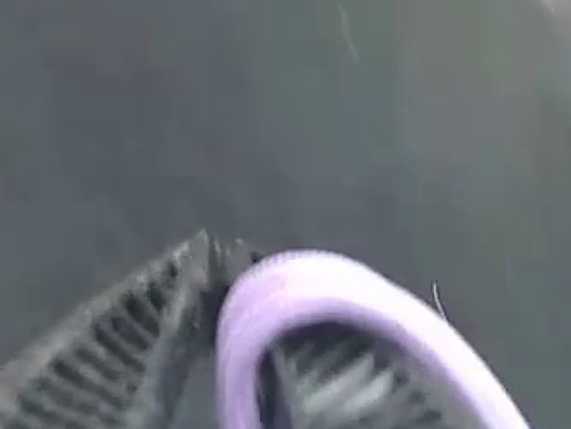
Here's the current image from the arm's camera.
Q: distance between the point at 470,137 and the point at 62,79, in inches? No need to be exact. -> 11 inches.
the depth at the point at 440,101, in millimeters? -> 555 millimeters.
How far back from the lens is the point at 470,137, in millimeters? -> 555 millimeters.
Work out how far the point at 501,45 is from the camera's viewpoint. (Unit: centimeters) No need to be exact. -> 61 centimeters.
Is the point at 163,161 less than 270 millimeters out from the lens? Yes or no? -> No.
